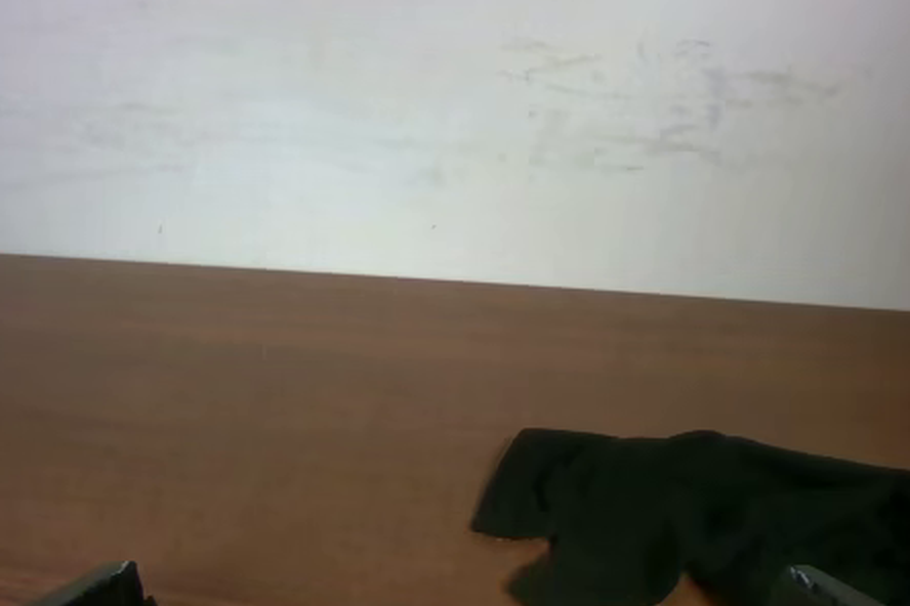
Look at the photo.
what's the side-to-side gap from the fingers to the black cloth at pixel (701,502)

My estimate is 12.6 centimetres to the right.

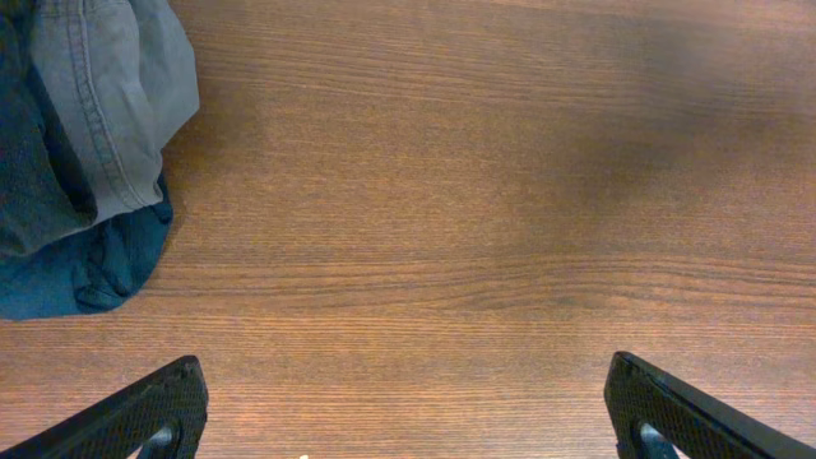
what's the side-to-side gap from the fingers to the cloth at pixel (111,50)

My estimate is 17.1 centimetres to the left.

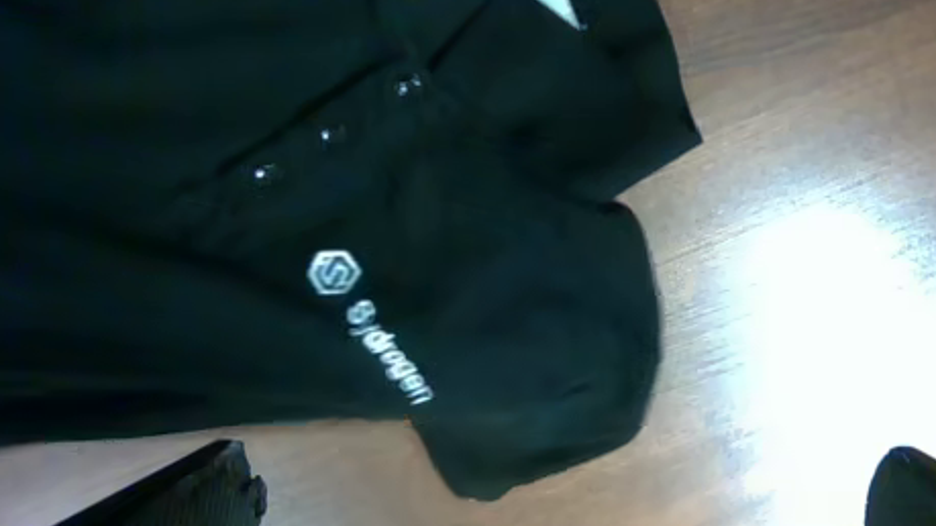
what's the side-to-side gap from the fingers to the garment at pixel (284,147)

My estimate is 13.5 centimetres to the left.

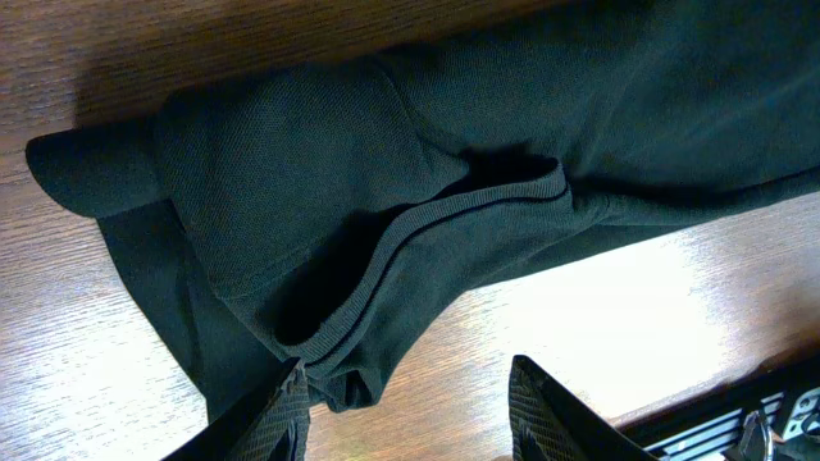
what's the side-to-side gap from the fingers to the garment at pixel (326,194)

My estimate is 3.2 centimetres to the left.

